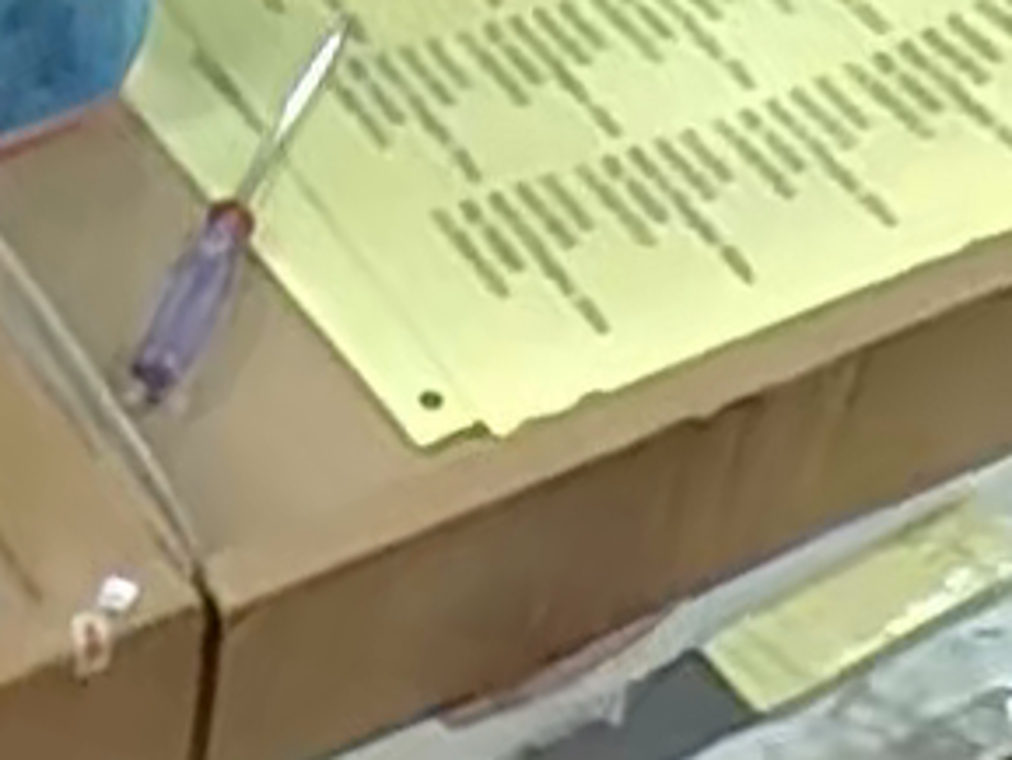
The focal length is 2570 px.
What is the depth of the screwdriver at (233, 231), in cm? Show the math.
Opposite edges: (334, 24), (146, 411)
Real size across the line of sight ≈ 8.8 cm
Apparent size = √((334 − 146)² + (411 − 24)²) = 430 px
Distance = focal length × real size ÷ apparent size = 2570 × 8.8 ÷ 430 = 52.6 cm
